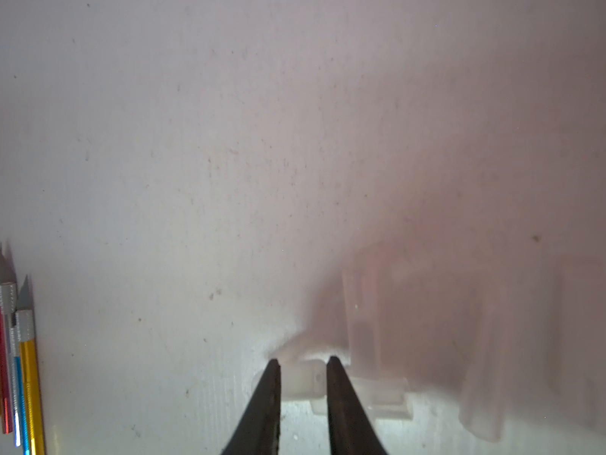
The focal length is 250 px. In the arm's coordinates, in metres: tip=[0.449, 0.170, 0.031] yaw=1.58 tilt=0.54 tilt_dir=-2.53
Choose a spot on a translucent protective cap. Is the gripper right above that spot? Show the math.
Translucent protective cap: pixel (303, 379)
Where the gripper would land: (321, 347)
Offset right in the picture ≈ -0.009 m
Offset up in the picture ≈ -0.016 m
Picture right, in the arm's axes = (cos(yaw), sin(yaw)) = (cos(1.58), sin(1.58)) = (-0.009, 1.000)
Picture up, in the arm's axes = (-sin(yaw), cos(yaw)) = (-1.000, -0.009)
Move = offset right × picture right + offset up × picture up = -0.009 × (-0.009, 1.000) + (-0.016) × (-1.000, -0.009) = (0.016, -0.009) m
Target = tip + move = (0.449, 0.170) + (0.016, -0.009) = (0.465, 0.161) m
Length of the move = √(0.016² + (-0.009)²) = 0.018 m
Lined up (within 0.02 m)? 0.018 < 0.02, so yes
